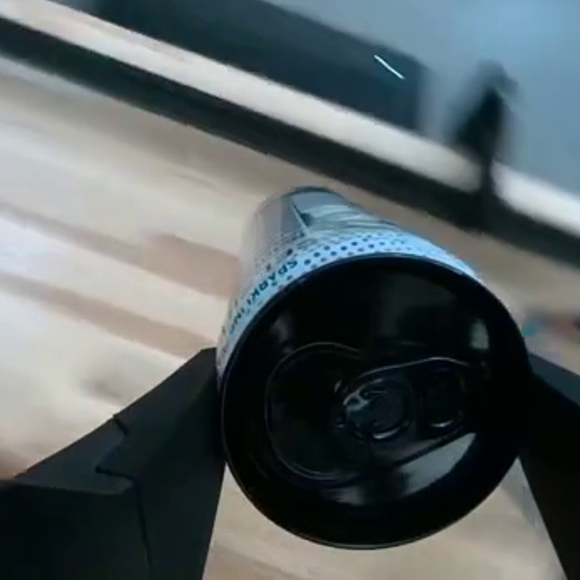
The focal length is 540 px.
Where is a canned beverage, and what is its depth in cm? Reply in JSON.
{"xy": [375, 360], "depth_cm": 9.2}
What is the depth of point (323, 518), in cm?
9.5
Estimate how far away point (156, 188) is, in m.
0.352
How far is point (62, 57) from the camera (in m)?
0.346
